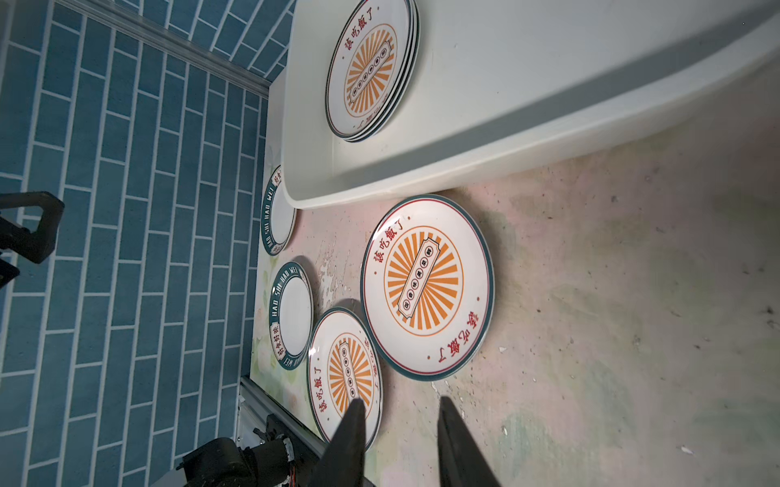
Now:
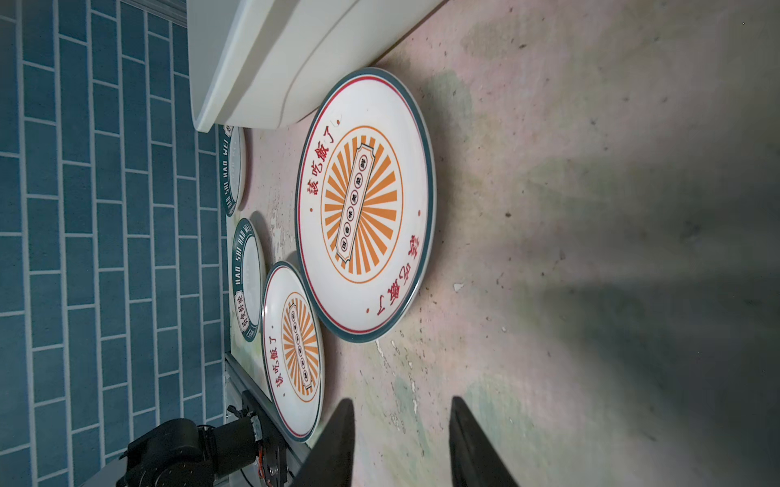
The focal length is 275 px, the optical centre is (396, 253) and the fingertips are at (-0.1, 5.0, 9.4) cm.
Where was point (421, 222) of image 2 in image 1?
[480, 305]
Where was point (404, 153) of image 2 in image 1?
[466, 255]
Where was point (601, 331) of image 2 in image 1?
[593, 387]
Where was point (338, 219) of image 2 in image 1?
[401, 285]
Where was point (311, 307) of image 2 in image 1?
[373, 348]
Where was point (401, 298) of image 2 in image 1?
[462, 354]
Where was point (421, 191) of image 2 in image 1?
[481, 285]
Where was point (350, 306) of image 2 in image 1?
[411, 352]
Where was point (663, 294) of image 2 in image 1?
[624, 370]
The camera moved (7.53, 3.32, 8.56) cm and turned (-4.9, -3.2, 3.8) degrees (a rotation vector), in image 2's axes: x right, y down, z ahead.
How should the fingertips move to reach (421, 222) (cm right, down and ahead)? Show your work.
In image 1: (480, 305)
Lens distortion: small
With the camera's turn undone = (480, 305) rotated by (4.9, 3.2, -3.8) degrees = (499, 276)
Disparity in x = 499 - 421 = 78 px
Pixels from centre = 499 - 396 = 103 px
Depth = (focal length * move right - pixels from centre * move ahead) / disparity = (275 * 7.53 - 103 * 8.56) / 78 = (2070.75 - 881.68) / 78 = 1189.07 / 78 = 15.2 cm
Right of the camera = (x - centre x) * depth / focal length = (421 - 396) * 15.2 / 275 = 1.4 cm
Down from the camera = (y - centre y) * depth / focal length = (222 - 253) * 15.2 / 275 = -1.7 cm
From the fingertips = (right, down, depth) - fingertips = (1.4, -1.7, 15.2) - (-0.1, 5.0, 9.4) = (1.5, -6.7, 5.8) cm
If I closed now, would that point be between the fingertips? no
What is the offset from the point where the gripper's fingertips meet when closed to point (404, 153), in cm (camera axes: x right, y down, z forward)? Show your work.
In image 1: (466, 255)
Lens distortion: small
With the camera's turn undone = (466, 255) rotated by (4.9, 3.2, -3.8) degrees = (482, 226)
Disparity in x = 482 - 404 = 78 px
Pixels from centre = 482 - 396 = 86 px
Depth = (focal length * move right - pixels from centre * move ahead) / disparity = (275 * 7.53 - 86 * 8.56) / 78 = (2070.75 - 736.16) / 78 = 1334.59 / 78 = 17.1 cm
Right of the camera ~ 0.5 cm
Down from the camera ~ -5.9 cm
From the fingertips = (right, down, depth) - fingertips = (0.5, -5.9, 17.1) - (-0.1, 5.0, 9.4) = (0.6, -10.9, 7.7) cm
If I closed now, would that point be between the fingertips? no
